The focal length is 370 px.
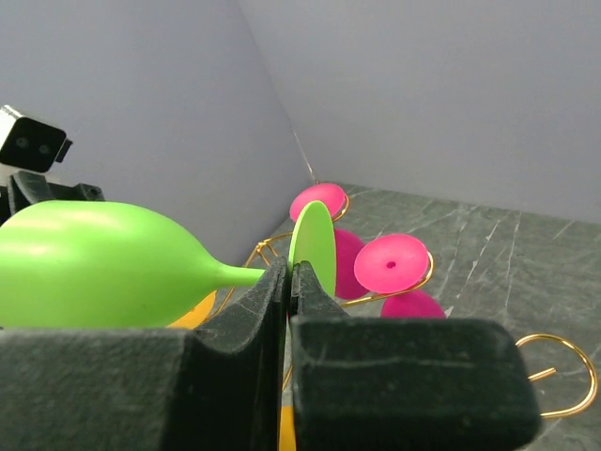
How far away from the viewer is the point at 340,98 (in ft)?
2.79

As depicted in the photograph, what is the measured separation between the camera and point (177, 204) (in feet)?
2.68

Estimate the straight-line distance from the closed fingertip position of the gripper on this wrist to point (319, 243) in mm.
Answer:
37

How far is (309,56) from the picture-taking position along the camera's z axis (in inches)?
32.27

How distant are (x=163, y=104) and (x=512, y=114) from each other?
66.2 centimetres

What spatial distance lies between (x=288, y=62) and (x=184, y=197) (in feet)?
1.31

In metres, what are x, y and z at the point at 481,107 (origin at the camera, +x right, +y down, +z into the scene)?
(0.314, -0.208, 0.664)

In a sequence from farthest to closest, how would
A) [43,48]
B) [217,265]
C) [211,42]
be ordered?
[211,42] > [43,48] > [217,265]

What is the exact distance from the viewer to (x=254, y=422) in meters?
0.07

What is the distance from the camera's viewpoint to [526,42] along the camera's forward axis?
1.802 ft

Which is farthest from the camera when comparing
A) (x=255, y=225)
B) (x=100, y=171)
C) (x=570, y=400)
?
(x=255, y=225)

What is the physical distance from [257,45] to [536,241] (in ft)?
2.46

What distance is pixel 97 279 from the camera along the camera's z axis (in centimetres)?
16.8

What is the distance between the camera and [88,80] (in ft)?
2.12

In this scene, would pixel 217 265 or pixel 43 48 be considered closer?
pixel 217 265

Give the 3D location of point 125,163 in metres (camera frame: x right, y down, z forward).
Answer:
(-0.356, -0.115, 0.717)

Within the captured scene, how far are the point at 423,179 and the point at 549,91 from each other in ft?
1.08

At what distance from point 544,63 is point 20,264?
677 millimetres

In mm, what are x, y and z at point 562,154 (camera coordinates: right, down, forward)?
(441, -118, 631)

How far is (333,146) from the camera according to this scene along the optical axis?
0.98 metres

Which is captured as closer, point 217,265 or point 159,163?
point 217,265

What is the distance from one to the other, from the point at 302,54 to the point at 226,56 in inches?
6.83

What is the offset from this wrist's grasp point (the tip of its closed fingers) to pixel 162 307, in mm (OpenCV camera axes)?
(-68, 25, 30)

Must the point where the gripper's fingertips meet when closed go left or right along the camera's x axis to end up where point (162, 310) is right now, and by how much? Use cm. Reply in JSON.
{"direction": "left", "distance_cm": 6.8}

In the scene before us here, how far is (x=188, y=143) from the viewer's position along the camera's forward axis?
2.650ft

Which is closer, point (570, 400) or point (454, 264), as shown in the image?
point (570, 400)

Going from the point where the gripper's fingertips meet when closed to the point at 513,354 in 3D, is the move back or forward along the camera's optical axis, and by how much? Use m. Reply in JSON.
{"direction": "back", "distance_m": 0.114}
